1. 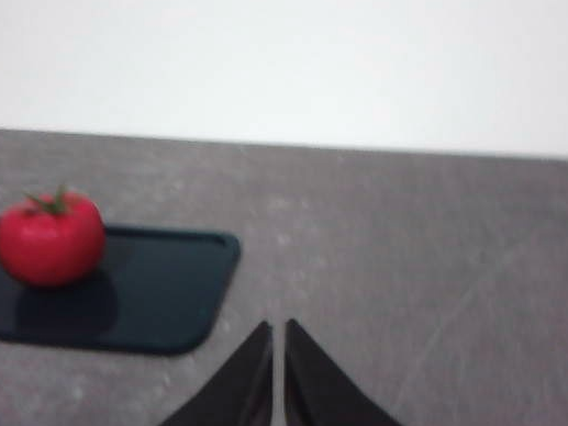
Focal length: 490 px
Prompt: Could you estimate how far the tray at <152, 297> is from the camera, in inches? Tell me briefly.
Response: I'd estimate 15.3 inches.

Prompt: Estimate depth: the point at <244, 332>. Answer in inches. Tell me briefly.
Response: Approximately 14.1 inches.

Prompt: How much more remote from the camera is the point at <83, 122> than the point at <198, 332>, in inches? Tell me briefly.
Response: Around 15.0 inches, I think.

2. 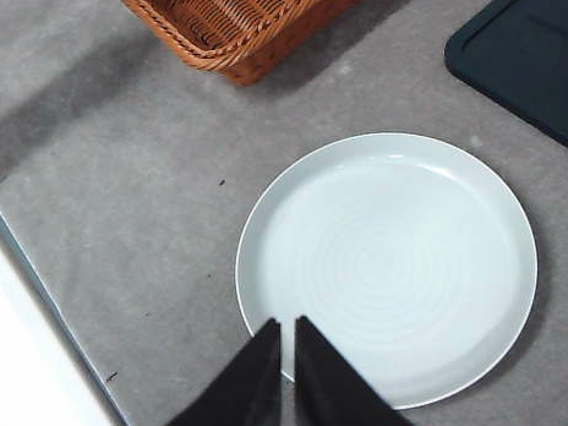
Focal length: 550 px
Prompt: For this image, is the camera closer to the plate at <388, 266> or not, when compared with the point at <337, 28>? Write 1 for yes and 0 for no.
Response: 1

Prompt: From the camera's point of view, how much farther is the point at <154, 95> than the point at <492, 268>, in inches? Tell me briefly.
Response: Looks like 5.9 inches.

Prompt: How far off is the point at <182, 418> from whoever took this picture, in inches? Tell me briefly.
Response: That's 3.2 inches.

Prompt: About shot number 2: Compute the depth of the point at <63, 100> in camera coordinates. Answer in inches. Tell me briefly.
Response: It's roughly 20.3 inches from the lens.

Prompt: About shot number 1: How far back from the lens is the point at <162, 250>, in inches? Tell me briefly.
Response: The camera is 17.7 inches from the point at <162, 250>.

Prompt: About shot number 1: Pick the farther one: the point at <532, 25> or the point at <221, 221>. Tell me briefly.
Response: I'd go with the point at <532, 25>.

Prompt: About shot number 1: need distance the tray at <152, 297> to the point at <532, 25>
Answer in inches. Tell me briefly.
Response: ~22.1 inches

